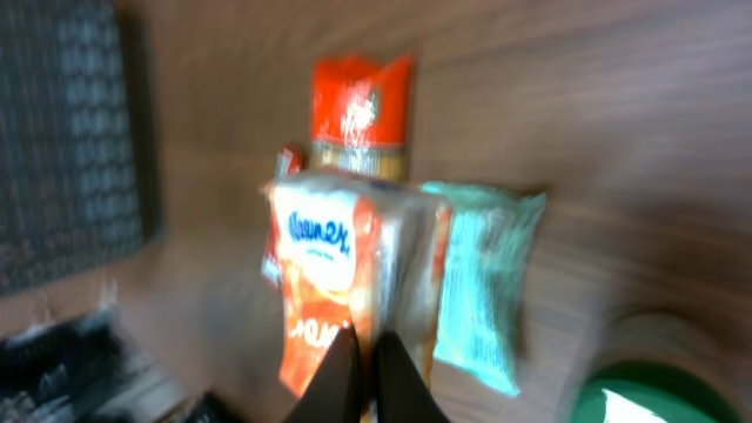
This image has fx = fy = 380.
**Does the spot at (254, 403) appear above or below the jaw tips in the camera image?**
In the camera image, the spot at (254, 403) is below the jaw tips.

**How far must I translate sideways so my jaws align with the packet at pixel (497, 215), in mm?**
The sideways correction needed to align the end effector with the packet at pixel (497, 215) is 76 millimetres to the right.

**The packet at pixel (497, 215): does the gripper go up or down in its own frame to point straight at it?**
In gripper coordinates, pointing straight at the packet at pixel (497, 215) requires the gripper to move down.

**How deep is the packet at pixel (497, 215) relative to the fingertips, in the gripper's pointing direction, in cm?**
Counting only the direction the gripper points, the packet at pixel (497, 215) is ahead of the jaw tips by 14.0 centimetres.

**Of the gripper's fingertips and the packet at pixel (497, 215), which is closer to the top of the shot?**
The packet at pixel (497, 215) is closer to the top edge than the gripper's fingertips.

